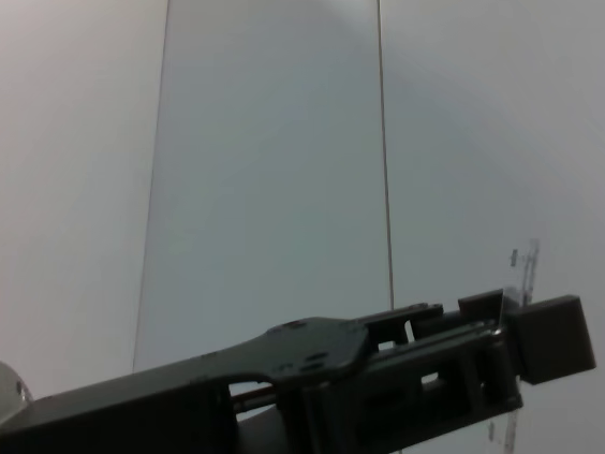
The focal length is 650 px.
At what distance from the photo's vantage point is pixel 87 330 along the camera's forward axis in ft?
2.558

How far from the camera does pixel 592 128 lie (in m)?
0.532

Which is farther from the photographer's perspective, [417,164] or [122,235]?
[122,235]

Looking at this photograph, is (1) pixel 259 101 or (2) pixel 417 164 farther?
(1) pixel 259 101

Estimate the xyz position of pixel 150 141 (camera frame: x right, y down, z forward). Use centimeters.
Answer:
(-21.1, -11.9, 90.8)

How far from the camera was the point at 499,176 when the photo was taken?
569 mm

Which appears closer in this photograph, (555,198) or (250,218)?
(555,198)

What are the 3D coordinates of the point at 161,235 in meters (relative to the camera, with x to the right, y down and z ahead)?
(-0.180, 0.011, 0.830)

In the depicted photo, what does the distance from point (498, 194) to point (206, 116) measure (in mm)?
416

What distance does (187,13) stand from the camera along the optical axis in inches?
36.40

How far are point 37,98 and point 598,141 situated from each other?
2.038 feet

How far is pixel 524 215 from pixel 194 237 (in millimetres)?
400

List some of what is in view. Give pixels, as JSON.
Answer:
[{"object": "clear ruler", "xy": [529, 271]}]

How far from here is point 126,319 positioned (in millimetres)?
819

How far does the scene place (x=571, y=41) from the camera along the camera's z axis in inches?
22.17

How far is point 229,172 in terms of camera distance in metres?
0.784

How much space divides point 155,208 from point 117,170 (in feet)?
0.233

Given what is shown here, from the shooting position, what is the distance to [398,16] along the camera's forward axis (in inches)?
27.06
